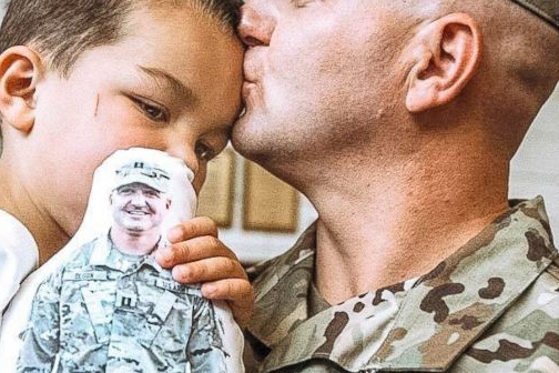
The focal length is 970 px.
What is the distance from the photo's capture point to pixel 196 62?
107 centimetres

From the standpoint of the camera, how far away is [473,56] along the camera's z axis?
3.92 feet

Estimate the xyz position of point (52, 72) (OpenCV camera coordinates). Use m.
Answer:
(-0.25, -0.13, 1.07)

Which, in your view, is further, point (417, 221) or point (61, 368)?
point (417, 221)

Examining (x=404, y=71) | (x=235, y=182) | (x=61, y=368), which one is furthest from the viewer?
(x=235, y=182)

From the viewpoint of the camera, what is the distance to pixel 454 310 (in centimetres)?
108

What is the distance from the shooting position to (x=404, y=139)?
124cm

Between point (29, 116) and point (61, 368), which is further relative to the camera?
point (29, 116)

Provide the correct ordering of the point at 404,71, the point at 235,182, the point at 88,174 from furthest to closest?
1. the point at 235,182
2. the point at 404,71
3. the point at 88,174

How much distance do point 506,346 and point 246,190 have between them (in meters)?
1.89

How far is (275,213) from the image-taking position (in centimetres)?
293

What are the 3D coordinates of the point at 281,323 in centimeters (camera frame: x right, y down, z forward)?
(0, 17, 121)

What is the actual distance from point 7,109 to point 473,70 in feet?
1.82

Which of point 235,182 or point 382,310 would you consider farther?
point 235,182

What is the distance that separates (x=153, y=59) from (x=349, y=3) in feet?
1.01

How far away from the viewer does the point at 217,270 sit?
0.91m

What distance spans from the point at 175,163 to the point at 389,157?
0.39m

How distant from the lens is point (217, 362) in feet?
2.87

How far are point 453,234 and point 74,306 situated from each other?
1.85 ft

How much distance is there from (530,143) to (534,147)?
2 cm

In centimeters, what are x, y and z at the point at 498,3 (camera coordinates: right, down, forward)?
(26, -22, 120)

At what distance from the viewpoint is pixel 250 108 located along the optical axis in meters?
1.20

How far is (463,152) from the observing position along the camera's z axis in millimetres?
1248
